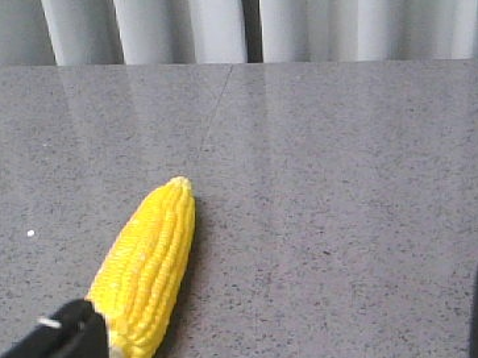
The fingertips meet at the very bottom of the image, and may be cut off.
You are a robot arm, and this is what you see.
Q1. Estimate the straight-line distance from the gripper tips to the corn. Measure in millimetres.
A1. 273

